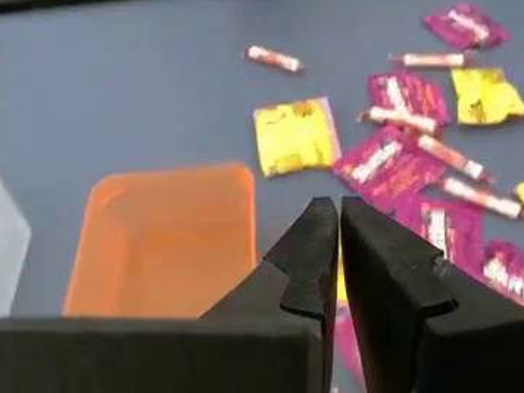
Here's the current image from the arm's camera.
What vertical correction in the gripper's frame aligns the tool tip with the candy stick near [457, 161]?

10.6 cm down

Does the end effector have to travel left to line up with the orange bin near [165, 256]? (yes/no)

Yes

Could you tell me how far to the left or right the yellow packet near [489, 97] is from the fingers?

18.0 cm to the right

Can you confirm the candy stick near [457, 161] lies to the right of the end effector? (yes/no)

Yes

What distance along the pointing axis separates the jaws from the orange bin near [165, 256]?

24.6 cm

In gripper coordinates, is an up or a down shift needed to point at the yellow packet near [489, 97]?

Down

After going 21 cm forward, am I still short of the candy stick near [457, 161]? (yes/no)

Yes

